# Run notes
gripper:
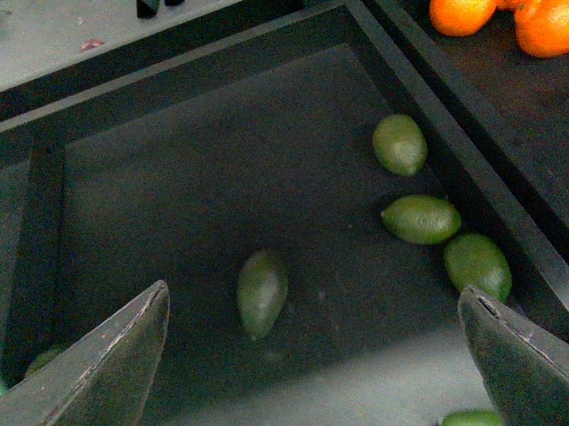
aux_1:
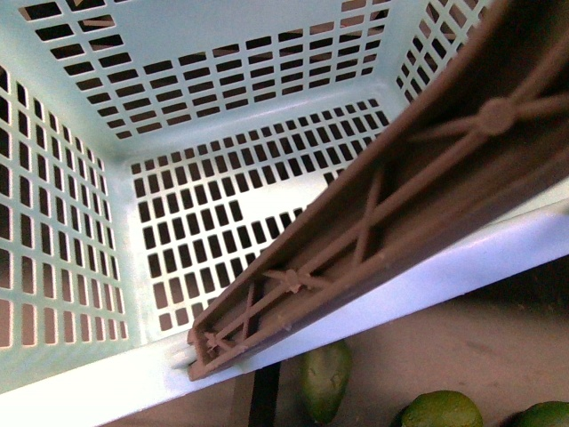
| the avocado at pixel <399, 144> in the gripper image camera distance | 0.43 m |
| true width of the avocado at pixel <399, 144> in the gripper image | 0.06 m |
